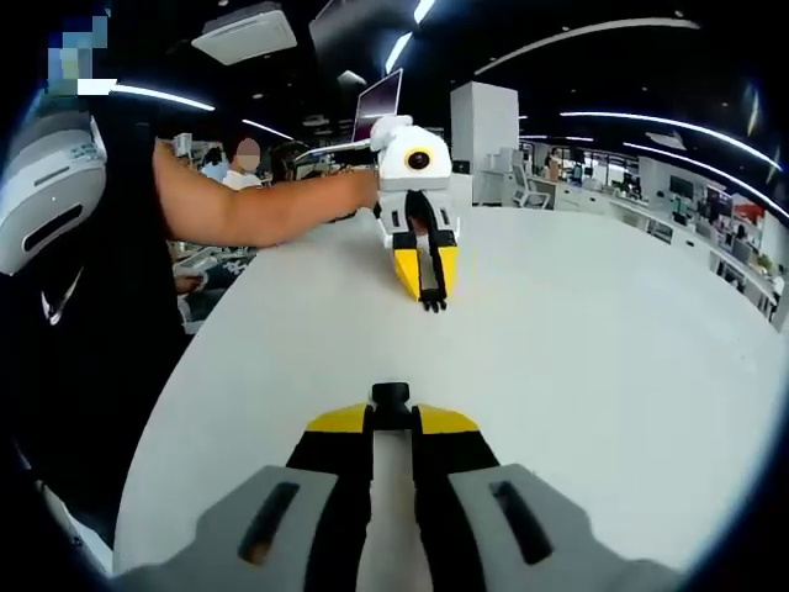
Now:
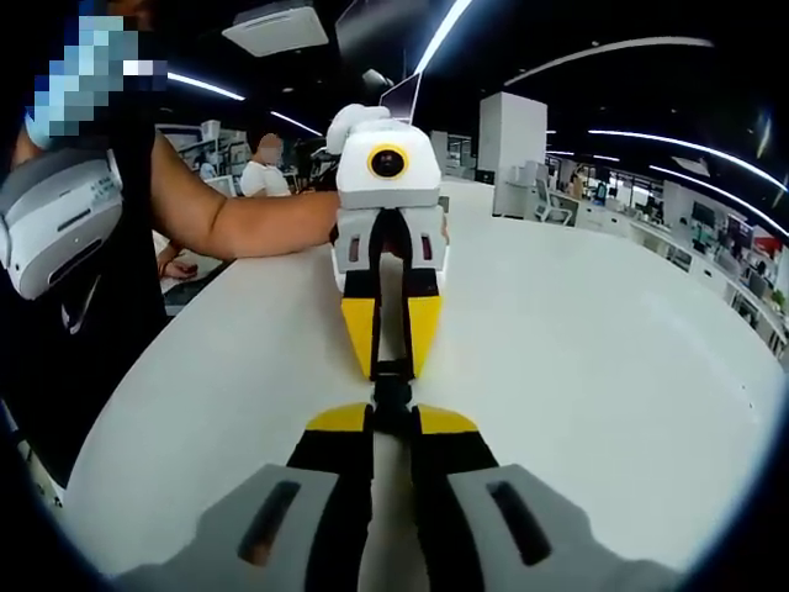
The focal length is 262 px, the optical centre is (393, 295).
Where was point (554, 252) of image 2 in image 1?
[546, 235]
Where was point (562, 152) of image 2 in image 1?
[535, 136]
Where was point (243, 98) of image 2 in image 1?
[213, 108]
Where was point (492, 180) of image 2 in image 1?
[468, 170]
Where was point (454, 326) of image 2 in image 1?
[481, 307]
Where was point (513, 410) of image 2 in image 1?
[550, 370]
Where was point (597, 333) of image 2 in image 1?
[600, 303]
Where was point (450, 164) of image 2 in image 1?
hidden
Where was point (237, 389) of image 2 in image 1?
[296, 392]
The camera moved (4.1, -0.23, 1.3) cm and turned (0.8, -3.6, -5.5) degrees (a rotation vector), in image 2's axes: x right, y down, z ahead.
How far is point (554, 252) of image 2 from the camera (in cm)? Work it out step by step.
Match in image 1: (546, 235)
Lens distortion: too large to triangulate
Estimated depth ≈ 38.9 cm
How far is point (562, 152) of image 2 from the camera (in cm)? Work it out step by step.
Match in image 1: (535, 136)
Lens distortion: too large to triangulate
Estimated depth ≈ 430.1 cm
